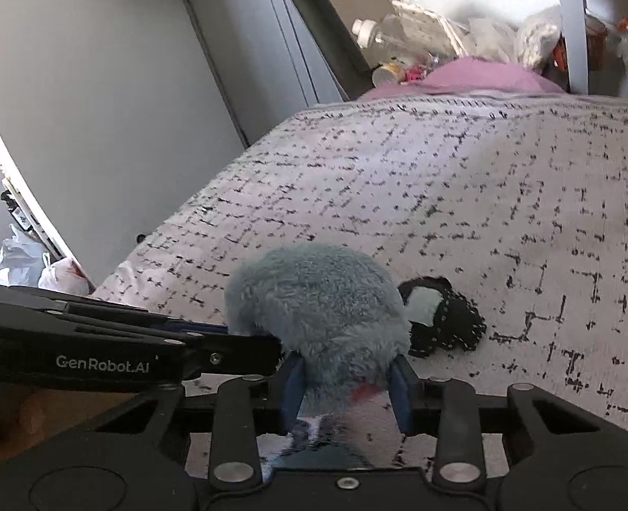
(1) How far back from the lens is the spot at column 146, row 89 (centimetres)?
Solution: roughly 133.2 cm
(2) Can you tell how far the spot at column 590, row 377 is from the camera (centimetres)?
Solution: roughly 16.6 cm
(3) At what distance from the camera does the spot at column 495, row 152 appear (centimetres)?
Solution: roughly 37.8 cm
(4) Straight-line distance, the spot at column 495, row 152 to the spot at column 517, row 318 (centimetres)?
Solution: roughly 23.4 cm
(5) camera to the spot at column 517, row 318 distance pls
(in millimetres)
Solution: roughly 216 mm
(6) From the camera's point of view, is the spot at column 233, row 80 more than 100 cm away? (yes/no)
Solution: yes
